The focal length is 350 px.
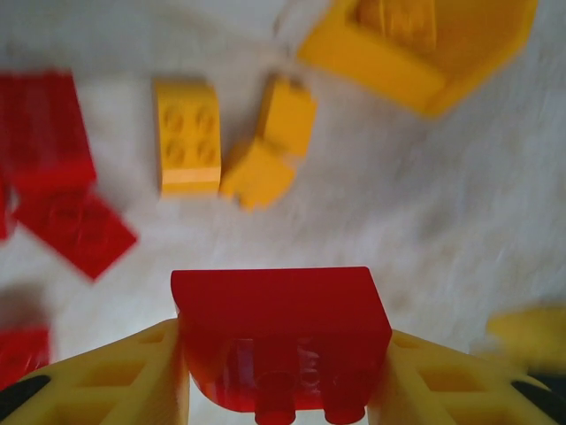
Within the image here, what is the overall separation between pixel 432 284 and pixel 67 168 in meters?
0.307

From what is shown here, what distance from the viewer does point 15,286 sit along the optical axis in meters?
0.173

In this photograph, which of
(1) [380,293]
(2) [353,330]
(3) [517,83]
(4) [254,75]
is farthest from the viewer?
(3) [517,83]

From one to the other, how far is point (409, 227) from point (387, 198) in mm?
37

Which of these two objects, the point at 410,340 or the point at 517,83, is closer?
the point at 410,340

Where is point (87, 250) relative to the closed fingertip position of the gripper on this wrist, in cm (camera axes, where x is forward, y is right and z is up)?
(7.1, -9.1, 1.8)

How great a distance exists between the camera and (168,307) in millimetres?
212

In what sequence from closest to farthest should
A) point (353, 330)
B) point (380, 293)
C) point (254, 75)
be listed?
point (353, 330), point (254, 75), point (380, 293)

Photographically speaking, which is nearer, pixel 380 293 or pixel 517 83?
pixel 380 293

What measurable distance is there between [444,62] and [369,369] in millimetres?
222

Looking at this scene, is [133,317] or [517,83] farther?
[517,83]

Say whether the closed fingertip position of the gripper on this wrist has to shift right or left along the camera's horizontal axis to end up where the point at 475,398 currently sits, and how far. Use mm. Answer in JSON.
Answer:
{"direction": "right", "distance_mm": 33}

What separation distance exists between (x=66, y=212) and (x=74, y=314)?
0.065 metres

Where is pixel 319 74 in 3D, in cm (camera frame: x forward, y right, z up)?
(23.0, 2.8, 9.3)

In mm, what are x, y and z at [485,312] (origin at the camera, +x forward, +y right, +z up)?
(375, 227, -105)

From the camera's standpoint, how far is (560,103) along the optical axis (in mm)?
367

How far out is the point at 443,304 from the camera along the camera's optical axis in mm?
337

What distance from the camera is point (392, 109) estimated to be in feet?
0.864

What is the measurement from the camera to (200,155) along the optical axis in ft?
0.603

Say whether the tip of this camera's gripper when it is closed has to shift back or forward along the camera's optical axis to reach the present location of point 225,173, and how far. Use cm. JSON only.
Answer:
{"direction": "forward", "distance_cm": 10.3}

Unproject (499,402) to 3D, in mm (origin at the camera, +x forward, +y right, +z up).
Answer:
(58, 37, -31)

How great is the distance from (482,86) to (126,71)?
293 millimetres

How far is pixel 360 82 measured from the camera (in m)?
0.210

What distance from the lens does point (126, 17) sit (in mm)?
174

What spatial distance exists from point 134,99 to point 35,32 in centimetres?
4.9

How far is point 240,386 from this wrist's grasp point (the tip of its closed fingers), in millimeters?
17

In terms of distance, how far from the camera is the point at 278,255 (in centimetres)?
24.1
